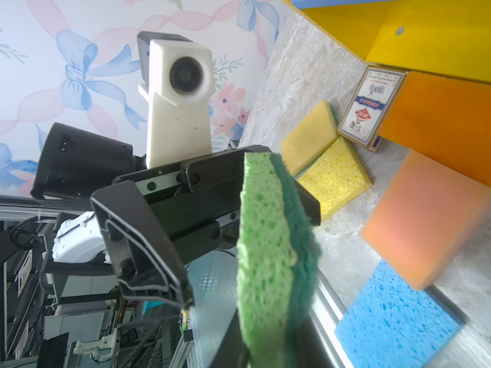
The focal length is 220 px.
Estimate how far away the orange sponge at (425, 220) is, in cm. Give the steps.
Physical size ≈ 9.9 cm
Edges: (395, 269), (456, 172)
Size in pixels = √((456 − 395)² + (269 − 172)²) = 115 px
Depth = focal length × physical size / size in pixels = 220 × 9.9 / 115 = 18.9 cm
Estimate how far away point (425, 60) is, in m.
0.238
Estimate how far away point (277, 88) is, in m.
0.503
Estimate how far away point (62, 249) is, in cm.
35.7
